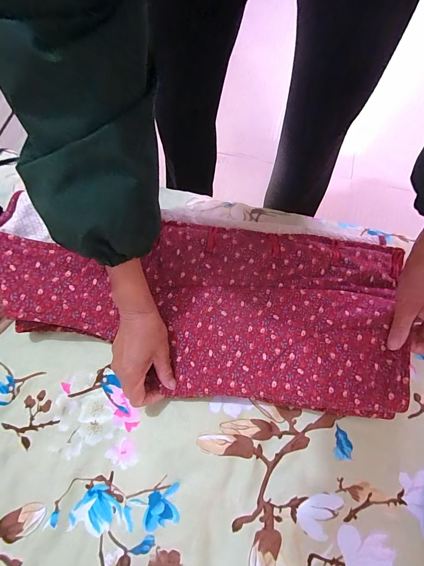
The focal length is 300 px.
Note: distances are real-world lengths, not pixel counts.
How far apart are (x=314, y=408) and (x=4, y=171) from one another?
623 millimetres

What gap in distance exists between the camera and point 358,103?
47.2 centimetres

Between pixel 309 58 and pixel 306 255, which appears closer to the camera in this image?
pixel 306 255

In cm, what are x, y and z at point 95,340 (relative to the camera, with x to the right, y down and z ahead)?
(-16.6, 8.5, 43.0)

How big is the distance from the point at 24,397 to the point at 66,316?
0.420 ft

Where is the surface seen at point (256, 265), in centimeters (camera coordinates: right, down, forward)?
(6.3, -2.2, 41.5)

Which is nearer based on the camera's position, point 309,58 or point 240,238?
point 240,238

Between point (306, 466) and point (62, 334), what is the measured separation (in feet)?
1.24

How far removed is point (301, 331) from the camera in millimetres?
372

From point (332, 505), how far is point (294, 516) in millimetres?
49

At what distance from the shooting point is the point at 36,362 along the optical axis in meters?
0.42

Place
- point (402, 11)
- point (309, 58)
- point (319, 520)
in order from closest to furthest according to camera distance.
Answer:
point (319, 520) → point (402, 11) → point (309, 58)

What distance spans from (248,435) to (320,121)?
512 millimetres

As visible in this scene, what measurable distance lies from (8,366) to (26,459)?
0.410ft

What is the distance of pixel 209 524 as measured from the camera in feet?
1.11

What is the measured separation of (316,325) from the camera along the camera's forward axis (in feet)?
1.23

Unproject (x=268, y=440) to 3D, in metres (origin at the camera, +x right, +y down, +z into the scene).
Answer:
(0.075, 0.207, 0.371)

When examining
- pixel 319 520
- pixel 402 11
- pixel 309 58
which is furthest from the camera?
pixel 309 58

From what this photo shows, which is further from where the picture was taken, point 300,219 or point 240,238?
point 300,219

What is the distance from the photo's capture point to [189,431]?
1.234 feet

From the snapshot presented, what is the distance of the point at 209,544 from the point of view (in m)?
0.33

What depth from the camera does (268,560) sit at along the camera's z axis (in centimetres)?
32.3

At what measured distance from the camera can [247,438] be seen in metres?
0.37
